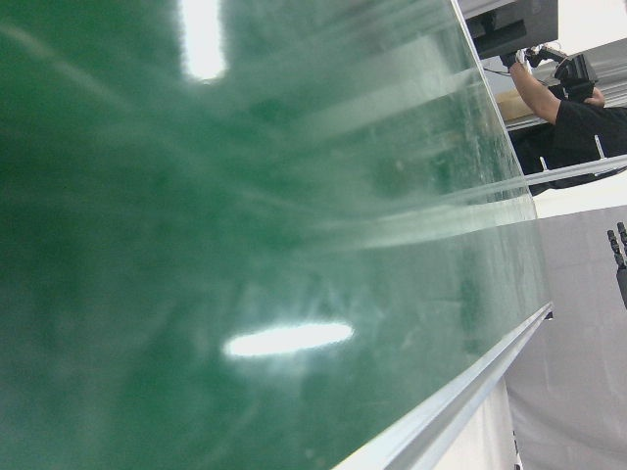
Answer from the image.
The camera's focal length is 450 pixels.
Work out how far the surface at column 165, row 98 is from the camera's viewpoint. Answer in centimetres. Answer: 6.7 cm
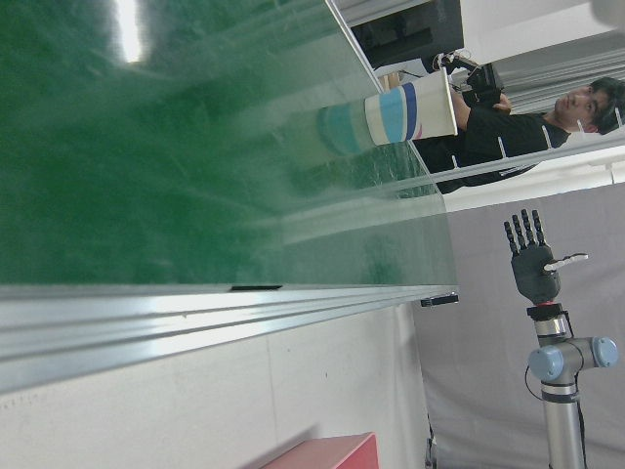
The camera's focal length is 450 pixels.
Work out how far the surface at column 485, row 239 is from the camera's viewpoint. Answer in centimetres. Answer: 160.2 cm
